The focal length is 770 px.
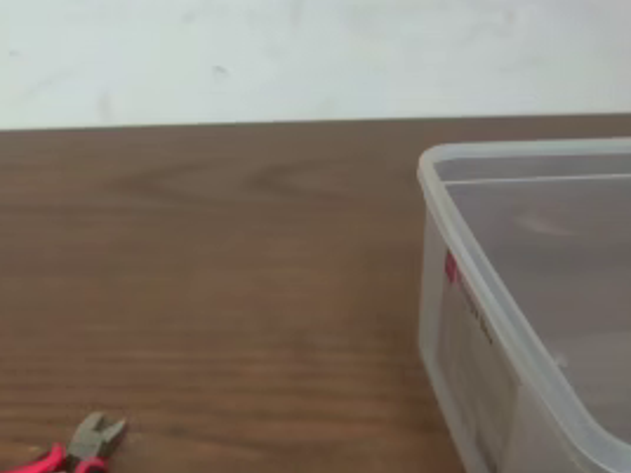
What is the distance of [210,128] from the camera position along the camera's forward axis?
59.2 cm

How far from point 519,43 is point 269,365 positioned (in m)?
0.36

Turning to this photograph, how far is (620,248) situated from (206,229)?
0.747 feet

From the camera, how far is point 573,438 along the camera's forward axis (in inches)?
7.77

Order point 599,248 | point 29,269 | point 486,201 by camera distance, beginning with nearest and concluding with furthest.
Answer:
1. point 486,201
2. point 599,248
3. point 29,269

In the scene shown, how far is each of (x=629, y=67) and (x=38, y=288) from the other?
477 millimetres

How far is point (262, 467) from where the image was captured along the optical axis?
305 mm

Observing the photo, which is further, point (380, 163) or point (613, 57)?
point (613, 57)

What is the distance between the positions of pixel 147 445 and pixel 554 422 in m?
0.17

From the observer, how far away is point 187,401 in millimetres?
336

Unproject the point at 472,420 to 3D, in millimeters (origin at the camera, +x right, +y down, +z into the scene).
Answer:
(58, 69, 291)

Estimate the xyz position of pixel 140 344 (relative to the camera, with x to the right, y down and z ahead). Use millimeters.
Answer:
(-86, 53, 366)

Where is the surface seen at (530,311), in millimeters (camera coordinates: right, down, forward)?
(105, 38, 388)

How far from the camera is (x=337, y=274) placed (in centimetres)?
43.0

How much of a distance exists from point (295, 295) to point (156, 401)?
0.344ft

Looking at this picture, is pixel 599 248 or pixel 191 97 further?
pixel 191 97

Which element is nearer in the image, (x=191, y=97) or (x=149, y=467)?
(x=149, y=467)

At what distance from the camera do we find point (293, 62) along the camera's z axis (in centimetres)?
58.2

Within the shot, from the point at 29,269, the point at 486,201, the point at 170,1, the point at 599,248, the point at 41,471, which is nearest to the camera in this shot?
the point at 41,471

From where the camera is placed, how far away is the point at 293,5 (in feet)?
1.84

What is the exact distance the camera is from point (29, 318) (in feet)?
1.25

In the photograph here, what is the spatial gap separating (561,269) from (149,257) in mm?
220

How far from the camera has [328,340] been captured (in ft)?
1.24
